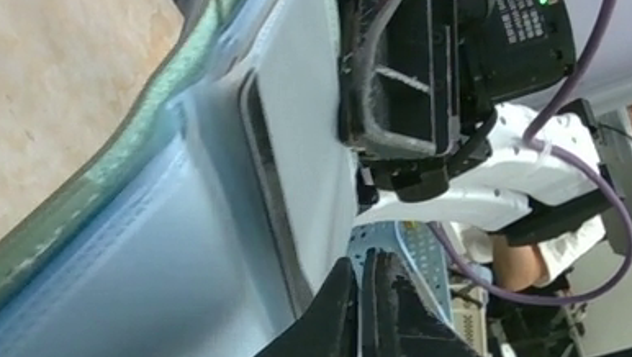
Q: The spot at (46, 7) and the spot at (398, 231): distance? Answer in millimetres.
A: 487
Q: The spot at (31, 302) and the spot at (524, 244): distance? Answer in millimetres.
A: 569
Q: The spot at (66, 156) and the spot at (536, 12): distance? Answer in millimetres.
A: 297
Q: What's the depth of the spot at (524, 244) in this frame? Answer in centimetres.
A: 61.2
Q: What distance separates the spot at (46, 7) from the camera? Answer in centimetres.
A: 48.8
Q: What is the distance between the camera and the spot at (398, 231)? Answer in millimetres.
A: 844
